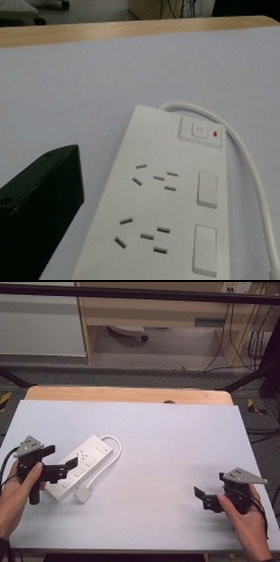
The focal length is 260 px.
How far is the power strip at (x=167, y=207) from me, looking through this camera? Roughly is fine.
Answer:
~0.17 metres.
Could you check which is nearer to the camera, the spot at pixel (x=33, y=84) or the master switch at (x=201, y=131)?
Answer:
The master switch at (x=201, y=131).
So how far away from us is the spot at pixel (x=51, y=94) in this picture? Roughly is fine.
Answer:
~0.27 metres.
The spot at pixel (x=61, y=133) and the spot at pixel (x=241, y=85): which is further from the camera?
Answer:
The spot at pixel (x=241, y=85).
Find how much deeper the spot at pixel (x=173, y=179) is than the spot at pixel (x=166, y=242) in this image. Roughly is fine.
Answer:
~0.03 metres.
